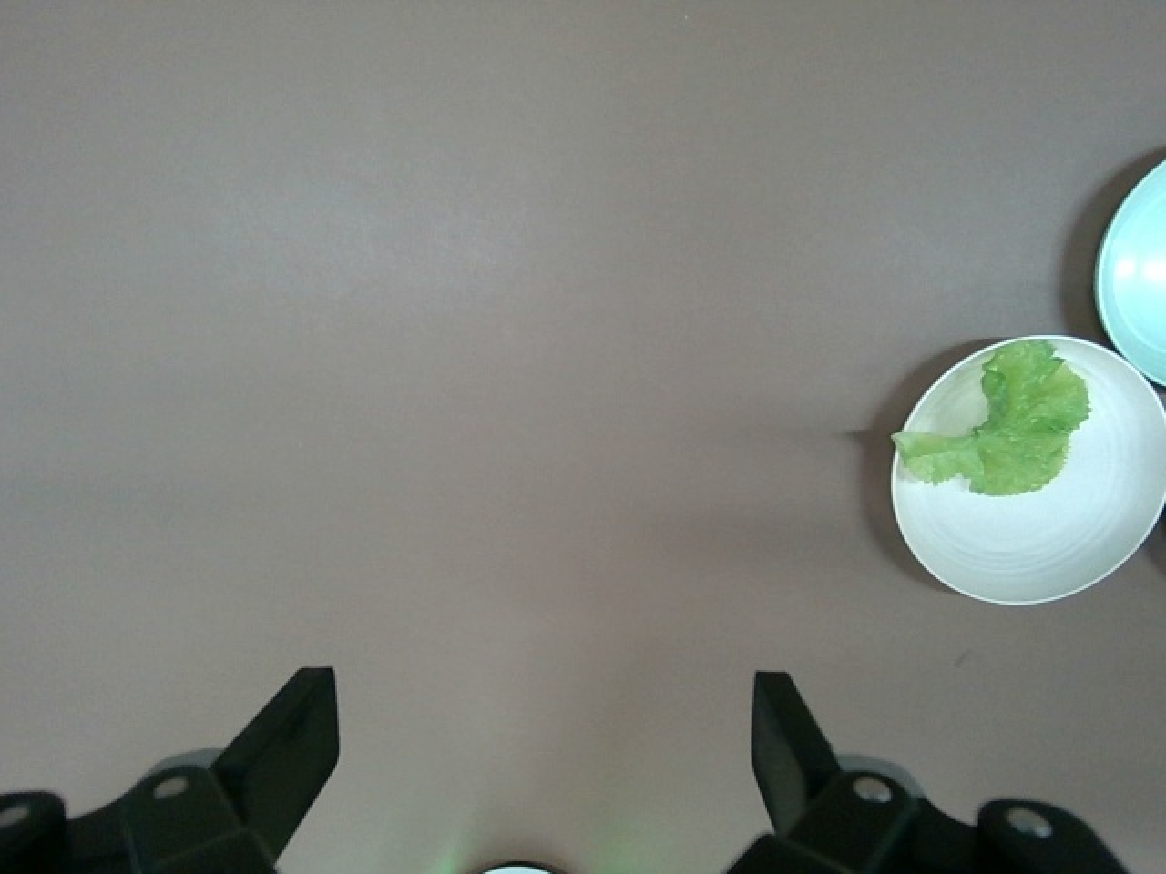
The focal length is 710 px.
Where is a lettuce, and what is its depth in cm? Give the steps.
Position in the image: (1013, 454)
Edges: (942, 482), (1075, 374)
Size in the image = √((1075 - 942)² + (482 - 374)²) = 171 px
Actual size ≈ 13.3 cm
Depth = focal length × actual size / size in the image = 710 × 13.3 / 171 = 55.2 cm
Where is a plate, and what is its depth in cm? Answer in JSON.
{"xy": [1033, 547], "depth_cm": 59.7}
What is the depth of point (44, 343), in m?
0.603
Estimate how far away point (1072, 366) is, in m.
0.563
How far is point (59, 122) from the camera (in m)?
0.573
